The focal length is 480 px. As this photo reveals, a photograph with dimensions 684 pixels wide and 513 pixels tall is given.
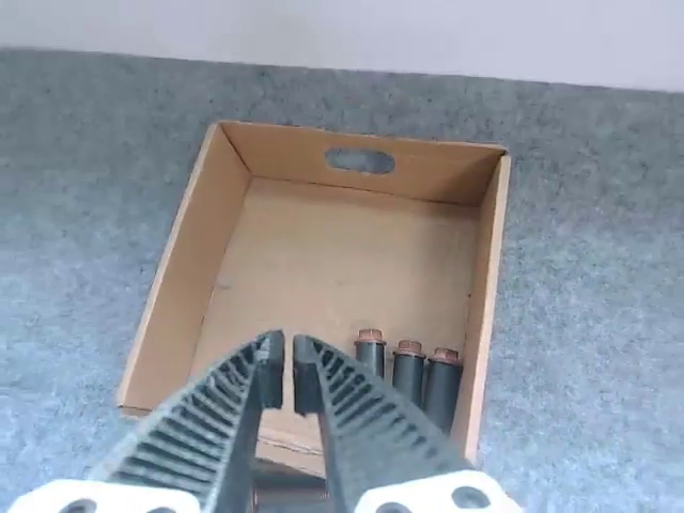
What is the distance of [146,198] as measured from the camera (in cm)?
39.9

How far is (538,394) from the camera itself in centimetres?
29.2

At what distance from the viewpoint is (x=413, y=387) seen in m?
0.292

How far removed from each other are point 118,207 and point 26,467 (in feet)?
0.663

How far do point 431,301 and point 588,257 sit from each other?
0.341 ft

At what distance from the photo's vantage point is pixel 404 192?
0.345 metres

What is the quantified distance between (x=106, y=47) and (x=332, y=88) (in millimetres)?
228

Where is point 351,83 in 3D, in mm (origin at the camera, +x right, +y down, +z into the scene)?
(0, -143, 400)

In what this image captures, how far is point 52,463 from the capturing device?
333 mm

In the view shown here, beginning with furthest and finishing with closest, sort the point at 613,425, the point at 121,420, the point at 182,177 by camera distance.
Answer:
the point at 182,177, the point at 121,420, the point at 613,425

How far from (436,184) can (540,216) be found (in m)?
0.073

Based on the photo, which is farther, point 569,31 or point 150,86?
point 150,86

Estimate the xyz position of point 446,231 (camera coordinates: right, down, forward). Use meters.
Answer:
(0.067, -0.017, 0.335)

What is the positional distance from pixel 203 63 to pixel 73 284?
0.734 feet

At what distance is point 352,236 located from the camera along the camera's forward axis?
1.144ft

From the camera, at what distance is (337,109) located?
393 millimetres

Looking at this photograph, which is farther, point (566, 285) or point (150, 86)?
point (150, 86)

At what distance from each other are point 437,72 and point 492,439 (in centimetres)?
26.8

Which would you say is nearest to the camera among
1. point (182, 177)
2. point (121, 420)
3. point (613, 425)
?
point (613, 425)

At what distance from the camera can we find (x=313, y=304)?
33.8 centimetres

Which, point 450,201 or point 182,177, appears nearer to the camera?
point 450,201

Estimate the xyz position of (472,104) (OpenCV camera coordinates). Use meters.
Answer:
(0.093, -0.115, 0.367)

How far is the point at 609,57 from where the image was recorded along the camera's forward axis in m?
0.328
